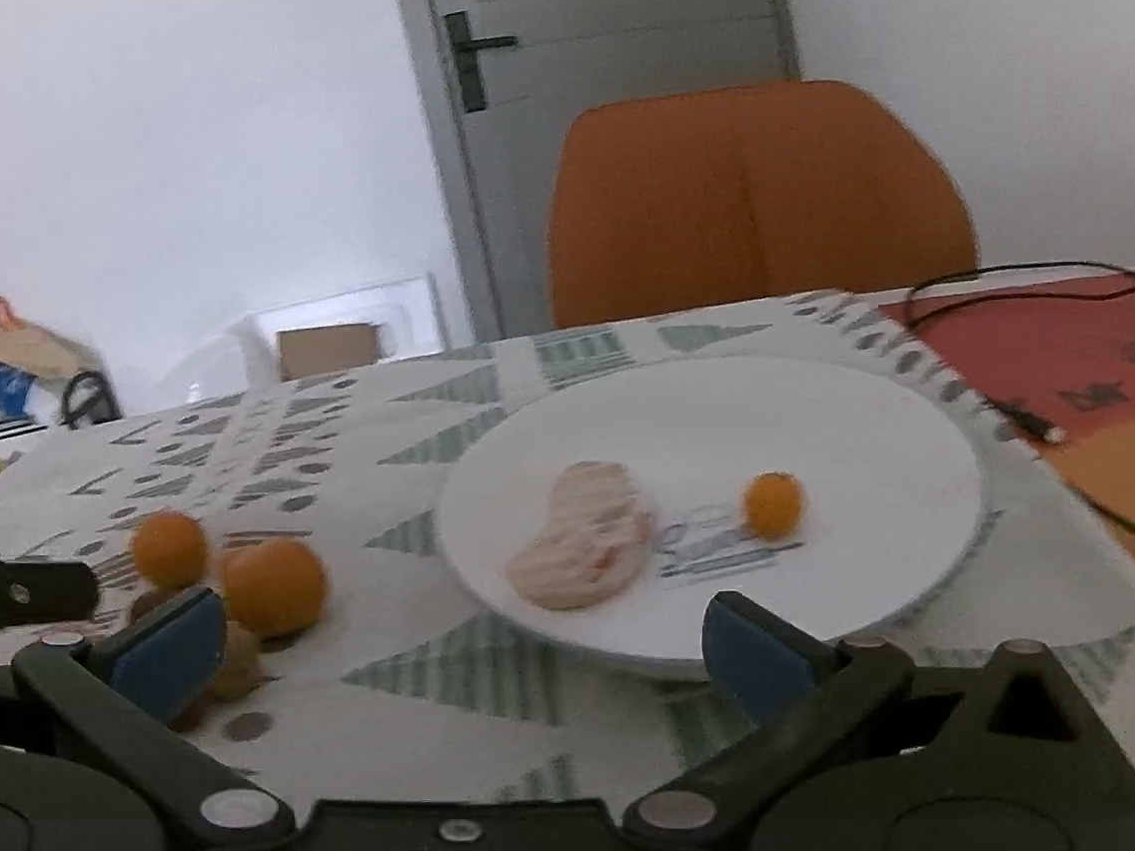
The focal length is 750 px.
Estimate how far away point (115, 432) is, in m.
0.557
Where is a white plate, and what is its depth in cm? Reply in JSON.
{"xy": [890, 474], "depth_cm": 25.0}
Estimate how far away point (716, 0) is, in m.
1.412
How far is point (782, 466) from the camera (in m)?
0.293
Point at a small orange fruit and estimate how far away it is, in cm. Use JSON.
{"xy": [275, 583], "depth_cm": 26.6}
